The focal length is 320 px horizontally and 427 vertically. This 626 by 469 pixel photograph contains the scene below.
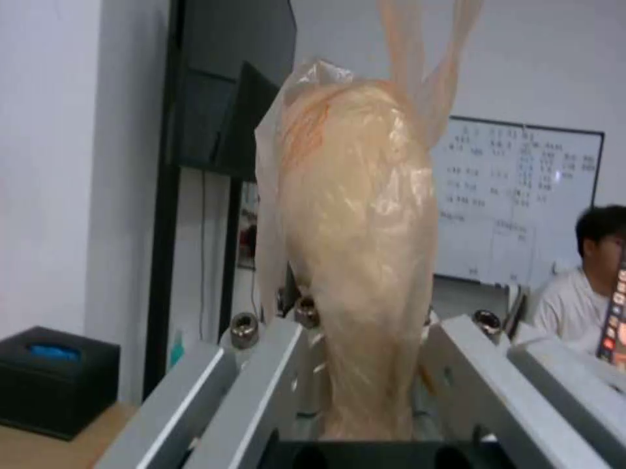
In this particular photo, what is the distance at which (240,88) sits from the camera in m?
1.018

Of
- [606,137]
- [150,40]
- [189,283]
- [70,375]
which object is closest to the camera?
[70,375]

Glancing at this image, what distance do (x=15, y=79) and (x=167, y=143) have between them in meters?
0.318

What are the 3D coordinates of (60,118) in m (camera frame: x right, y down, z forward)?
(-0.561, -0.194, 0.700)

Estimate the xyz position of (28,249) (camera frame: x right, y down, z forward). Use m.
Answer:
(-0.659, 0.026, 0.727)

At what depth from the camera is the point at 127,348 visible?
0.921 metres

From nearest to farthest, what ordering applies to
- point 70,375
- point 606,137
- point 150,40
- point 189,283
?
point 70,375 < point 150,40 < point 189,283 < point 606,137

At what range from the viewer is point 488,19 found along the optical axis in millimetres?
2564

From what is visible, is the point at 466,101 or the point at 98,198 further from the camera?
the point at 466,101

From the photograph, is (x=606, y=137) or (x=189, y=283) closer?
(x=189, y=283)

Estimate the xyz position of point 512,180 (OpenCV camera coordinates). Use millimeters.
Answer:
(1712, -350, 2695)

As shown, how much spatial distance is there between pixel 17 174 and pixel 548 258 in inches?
136.72

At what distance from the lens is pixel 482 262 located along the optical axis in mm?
2790

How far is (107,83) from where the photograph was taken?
71.3cm

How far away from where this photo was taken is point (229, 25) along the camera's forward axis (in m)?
0.906

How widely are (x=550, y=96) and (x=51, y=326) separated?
10.968ft

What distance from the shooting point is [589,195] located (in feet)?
8.705

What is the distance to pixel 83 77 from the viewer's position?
2.261 feet

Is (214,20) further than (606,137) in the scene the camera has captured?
No

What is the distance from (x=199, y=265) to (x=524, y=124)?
2.758m

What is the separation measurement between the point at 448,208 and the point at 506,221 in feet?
1.673

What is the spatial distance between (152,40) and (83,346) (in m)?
0.587

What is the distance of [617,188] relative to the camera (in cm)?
263.5
